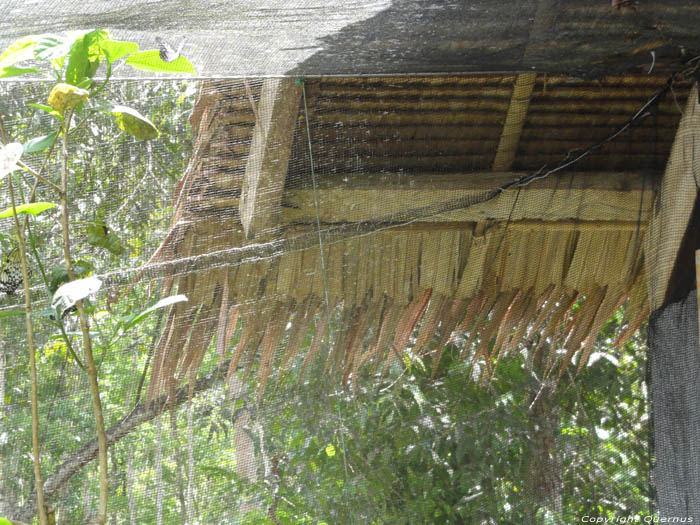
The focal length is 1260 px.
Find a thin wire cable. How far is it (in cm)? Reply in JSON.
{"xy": [322, 270], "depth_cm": 327.5}
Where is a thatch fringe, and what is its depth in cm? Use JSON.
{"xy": [381, 282], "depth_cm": 345.0}
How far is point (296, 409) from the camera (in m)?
3.204
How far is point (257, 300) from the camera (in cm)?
332.8
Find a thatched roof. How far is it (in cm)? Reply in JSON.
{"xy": [428, 254], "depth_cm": 352.7}
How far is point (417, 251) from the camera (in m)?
3.501
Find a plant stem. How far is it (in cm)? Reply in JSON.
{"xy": [87, 333], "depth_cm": 273.6}
